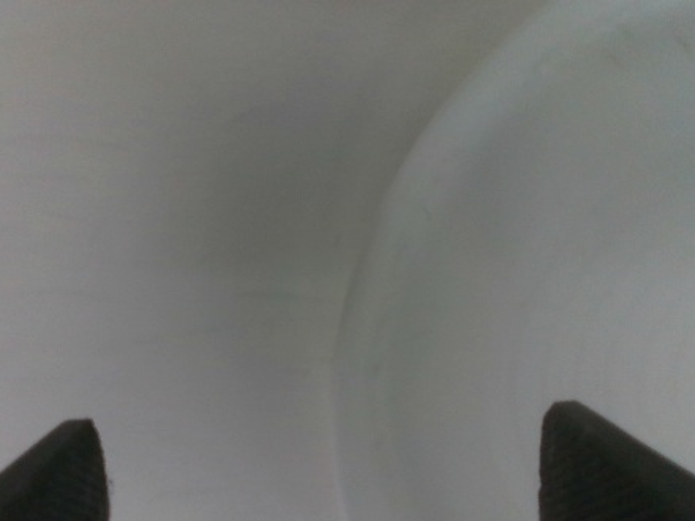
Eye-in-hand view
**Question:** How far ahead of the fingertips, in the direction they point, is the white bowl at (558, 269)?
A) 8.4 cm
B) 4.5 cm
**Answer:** B

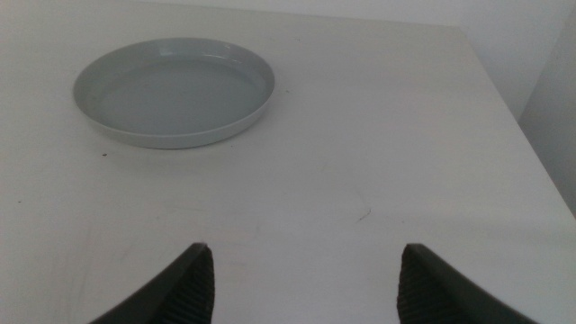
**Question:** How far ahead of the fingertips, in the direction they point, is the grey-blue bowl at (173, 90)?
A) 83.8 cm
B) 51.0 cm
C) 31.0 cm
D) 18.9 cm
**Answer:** C

